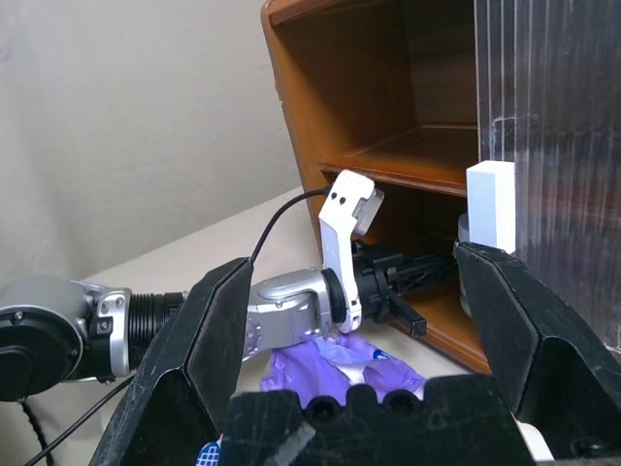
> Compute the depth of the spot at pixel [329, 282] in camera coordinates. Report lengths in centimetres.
Around 32.0 centimetres
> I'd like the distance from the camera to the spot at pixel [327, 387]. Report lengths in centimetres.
Around 24.8 centimetres
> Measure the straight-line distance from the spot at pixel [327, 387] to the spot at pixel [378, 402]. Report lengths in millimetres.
Around 200 millimetres
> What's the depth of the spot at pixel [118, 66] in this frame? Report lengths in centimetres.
Around 78.4 centimetres
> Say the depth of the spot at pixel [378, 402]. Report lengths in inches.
Around 2.4 inches
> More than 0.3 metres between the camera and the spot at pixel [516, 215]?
Nope
